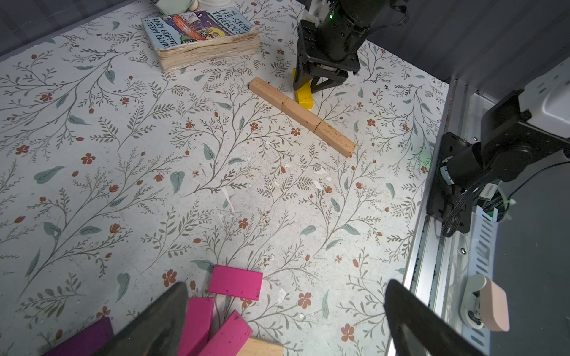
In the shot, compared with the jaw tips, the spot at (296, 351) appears lower.
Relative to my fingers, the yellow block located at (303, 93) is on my right.
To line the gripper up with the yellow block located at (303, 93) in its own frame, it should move 36 mm right and 48 mm up.
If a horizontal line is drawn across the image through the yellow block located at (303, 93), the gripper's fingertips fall below it.
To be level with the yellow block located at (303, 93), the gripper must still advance 349 mm.
